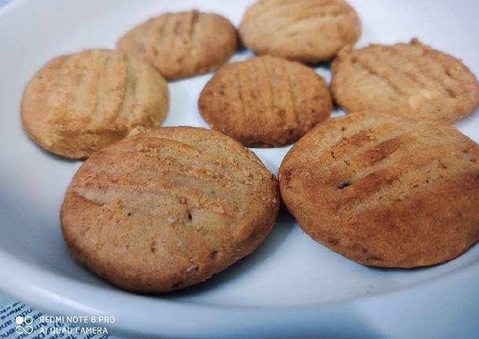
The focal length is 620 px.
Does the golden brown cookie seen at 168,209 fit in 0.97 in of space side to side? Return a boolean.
False

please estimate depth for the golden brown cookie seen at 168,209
15.1 cm.

